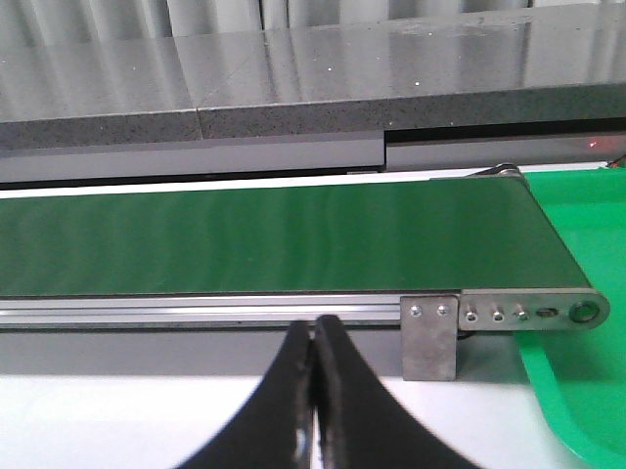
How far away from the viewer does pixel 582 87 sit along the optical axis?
516mm

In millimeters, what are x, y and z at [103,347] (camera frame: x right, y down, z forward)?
(-159, 96, 373)

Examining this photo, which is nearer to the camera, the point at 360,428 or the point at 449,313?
the point at 360,428

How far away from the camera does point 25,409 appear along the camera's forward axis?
1.071 ft

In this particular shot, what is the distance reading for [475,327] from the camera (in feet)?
0.942

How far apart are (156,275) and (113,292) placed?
28 millimetres

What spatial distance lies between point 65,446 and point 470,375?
25.9cm

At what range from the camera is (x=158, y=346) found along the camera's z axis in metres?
0.369

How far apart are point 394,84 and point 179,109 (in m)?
0.262

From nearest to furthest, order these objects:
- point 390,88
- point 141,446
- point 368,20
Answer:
point 141,446 → point 390,88 → point 368,20

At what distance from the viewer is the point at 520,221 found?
1.120ft

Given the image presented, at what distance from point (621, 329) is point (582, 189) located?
7.25 inches

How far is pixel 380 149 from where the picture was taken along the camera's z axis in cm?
59.3

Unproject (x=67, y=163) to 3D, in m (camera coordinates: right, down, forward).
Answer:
(-0.315, -0.078, 0.633)

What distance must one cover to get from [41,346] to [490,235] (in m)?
0.348

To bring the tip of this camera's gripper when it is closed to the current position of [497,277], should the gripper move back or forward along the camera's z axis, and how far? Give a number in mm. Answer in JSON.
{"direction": "forward", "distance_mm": 172}

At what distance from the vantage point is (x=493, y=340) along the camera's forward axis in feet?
1.119

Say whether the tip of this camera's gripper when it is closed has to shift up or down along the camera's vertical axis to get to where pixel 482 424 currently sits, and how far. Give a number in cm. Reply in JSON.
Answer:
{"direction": "down", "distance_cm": 8.6}

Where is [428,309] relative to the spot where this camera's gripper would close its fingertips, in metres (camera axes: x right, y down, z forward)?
(0.068, 0.019, 0.169)

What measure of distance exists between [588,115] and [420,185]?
0.260 m

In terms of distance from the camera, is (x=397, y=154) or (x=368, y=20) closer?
(x=397, y=154)

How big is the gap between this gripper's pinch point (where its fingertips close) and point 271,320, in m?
0.194

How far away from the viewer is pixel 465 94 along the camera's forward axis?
0.532m

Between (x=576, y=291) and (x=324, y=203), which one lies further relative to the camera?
(x=324, y=203)

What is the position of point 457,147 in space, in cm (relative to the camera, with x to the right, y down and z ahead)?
(17.8, -9.2, 58.5)

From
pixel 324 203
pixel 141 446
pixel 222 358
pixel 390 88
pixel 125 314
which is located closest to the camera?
pixel 141 446

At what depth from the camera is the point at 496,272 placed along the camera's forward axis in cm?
29.3
